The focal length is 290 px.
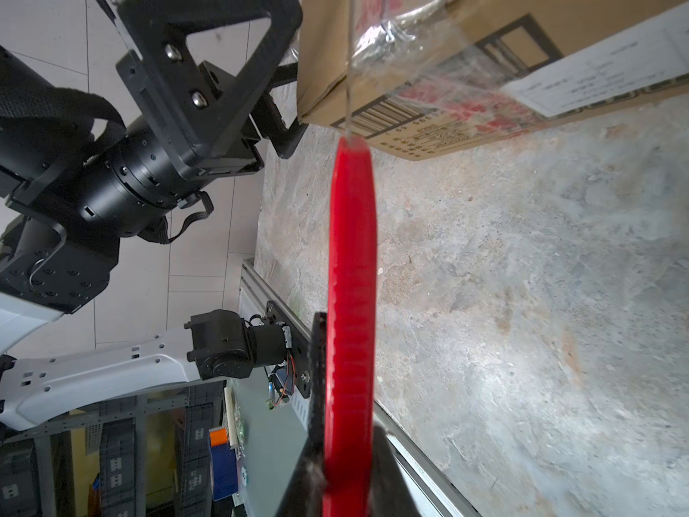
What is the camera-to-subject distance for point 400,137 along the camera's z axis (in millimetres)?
216

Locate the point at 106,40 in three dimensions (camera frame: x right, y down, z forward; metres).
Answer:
(-0.405, -0.345, 0.515)

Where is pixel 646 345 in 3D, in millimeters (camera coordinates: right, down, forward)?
(157, 42, 150)

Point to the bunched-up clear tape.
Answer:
(412, 54)

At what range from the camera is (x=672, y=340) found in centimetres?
14.4

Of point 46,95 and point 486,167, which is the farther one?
point 486,167

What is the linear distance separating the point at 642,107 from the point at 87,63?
2.379 ft

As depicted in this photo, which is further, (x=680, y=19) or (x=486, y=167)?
(x=486, y=167)

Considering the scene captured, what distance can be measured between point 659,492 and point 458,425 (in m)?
0.114

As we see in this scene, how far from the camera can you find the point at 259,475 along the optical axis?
0.577 metres

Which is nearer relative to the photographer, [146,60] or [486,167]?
[146,60]

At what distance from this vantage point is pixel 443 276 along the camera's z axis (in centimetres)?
25.3

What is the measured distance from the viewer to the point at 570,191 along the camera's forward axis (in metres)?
0.183

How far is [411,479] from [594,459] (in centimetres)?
15.9

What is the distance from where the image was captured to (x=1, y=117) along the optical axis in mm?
162

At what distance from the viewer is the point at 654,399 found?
0.146m

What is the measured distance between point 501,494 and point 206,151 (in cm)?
28.4

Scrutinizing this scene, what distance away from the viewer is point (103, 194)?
0.210 meters
